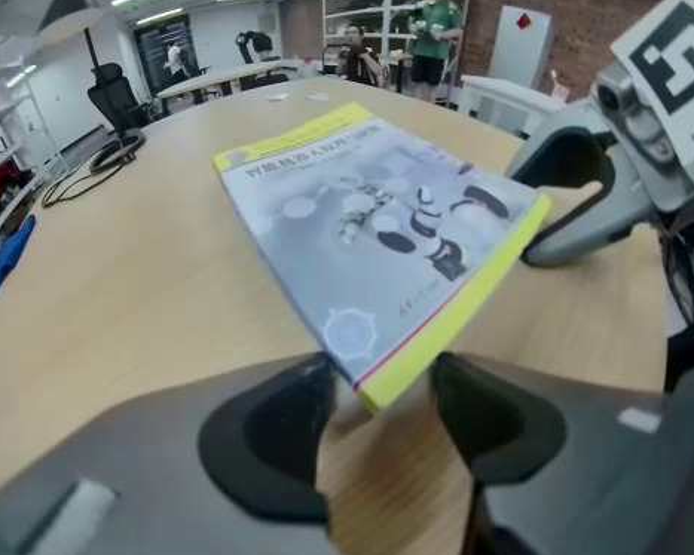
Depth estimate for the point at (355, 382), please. Its depth is about 0.092 metres.
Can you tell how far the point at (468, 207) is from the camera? It's roughly 0.130 metres from the lens.
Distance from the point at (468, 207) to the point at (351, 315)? Just about 0.104 metres.
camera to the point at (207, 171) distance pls That's 0.225 metres.
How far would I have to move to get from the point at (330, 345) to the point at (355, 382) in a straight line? Just about 0.020 metres.
